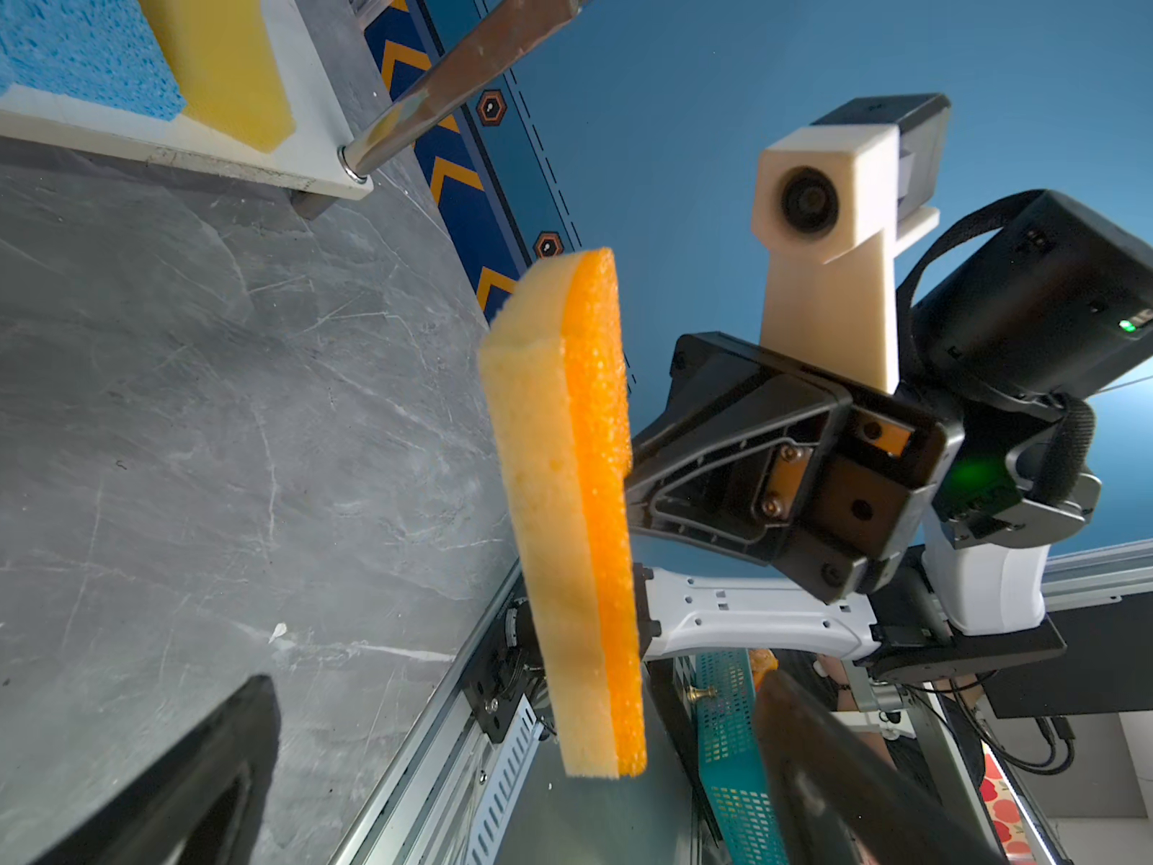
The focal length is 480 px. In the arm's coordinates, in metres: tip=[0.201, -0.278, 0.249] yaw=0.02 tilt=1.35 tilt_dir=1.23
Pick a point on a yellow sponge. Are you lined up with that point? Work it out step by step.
Yellow sponge: at (212, 34)
Going straight down, the gripper lands at: (10, 783)
Offset right in the image ≈ -0.110 m (measured parallel to the ground, though from here the point appears right of the landing spot)
Offset up in the image ≈ 0.326 m
Image right, in the arm's axes = (cos(yaw), sin(yaw)) = (cos(0.02), sin(0.02)) = (1.000, 0.020)
Image up, in the arm's axes = (-sin(yaw), cos(yaw)) = (-0.020, 1.000)
Move = offset right × image right + offset up × image up = -0.110 × (1.000, 0.020) + 0.326 × (-0.020, 1.000) = (-0.117, 0.324) m
Goal = tip + move = (0.201, -0.278) + (-0.117, 0.324) = (0.084, 0.046) m
Distance to move = √((-0.117)² + 0.324²) = 0.344 m
Lined up (within 0.02 m)? 0.344 ≥ 0.02, so no
